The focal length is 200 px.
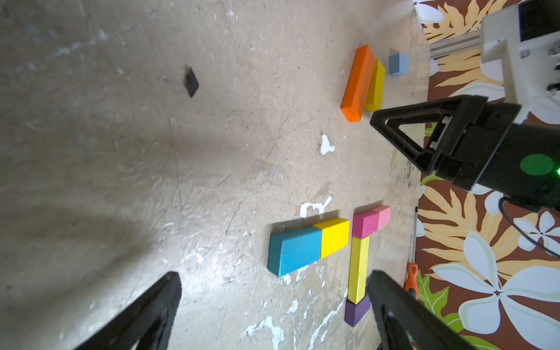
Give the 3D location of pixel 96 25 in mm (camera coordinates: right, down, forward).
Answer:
(-80, -61, 86)

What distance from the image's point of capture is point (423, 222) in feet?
2.146

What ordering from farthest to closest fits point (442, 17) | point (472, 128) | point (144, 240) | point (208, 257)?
point (442, 17) → point (472, 128) → point (208, 257) → point (144, 240)

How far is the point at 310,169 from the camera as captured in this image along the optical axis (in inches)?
8.02

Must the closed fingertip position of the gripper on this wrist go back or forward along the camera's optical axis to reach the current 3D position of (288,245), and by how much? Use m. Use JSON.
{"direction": "forward", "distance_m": 0.070}

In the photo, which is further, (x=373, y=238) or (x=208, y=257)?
(x=373, y=238)

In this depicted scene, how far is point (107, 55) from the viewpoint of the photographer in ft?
0.294

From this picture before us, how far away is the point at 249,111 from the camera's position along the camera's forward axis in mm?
146

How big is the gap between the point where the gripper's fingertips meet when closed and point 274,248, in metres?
0.071

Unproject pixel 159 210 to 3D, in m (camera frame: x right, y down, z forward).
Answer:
(-0.066, 0.020, 0.109)

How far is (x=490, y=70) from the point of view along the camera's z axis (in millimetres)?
556

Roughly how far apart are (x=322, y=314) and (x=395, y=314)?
0.200 m

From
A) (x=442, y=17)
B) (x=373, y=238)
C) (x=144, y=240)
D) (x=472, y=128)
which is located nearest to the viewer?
(x=144, y=240)

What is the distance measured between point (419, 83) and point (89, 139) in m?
0.653

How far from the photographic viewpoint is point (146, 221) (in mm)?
105

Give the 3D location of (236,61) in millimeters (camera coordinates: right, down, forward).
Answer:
(-29, -71, 136)

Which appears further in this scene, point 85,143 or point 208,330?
point 208,330

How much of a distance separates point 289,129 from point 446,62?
75.6 cm

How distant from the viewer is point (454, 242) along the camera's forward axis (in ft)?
1.955

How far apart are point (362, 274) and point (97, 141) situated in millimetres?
326

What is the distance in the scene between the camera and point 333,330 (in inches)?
10.53

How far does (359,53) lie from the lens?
0.829ft

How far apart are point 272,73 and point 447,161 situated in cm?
17.4

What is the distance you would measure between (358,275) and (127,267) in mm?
279

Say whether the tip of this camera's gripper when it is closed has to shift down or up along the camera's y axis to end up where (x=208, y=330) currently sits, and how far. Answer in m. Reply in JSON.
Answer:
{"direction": "down", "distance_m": 0.052}

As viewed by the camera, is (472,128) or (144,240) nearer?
(144,240)

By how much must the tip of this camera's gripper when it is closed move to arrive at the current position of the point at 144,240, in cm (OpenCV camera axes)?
(-7.2, -1.6, 0.9)
